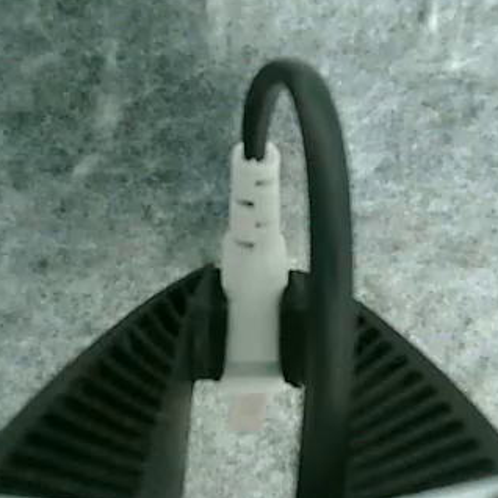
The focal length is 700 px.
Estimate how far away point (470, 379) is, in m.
0.151
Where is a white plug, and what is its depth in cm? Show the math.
Pixel: (254, 249)
Edges: (223, 286), (284, 286)
Span in pixels = 284 - 223 = 61 px
True span ~ 1.0 cm
Distance from the camera = focal length * true span / span in pixels = 700 * 1.0 / 61 = 11.5 cm
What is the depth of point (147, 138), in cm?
15.0
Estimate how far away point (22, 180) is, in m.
0.152
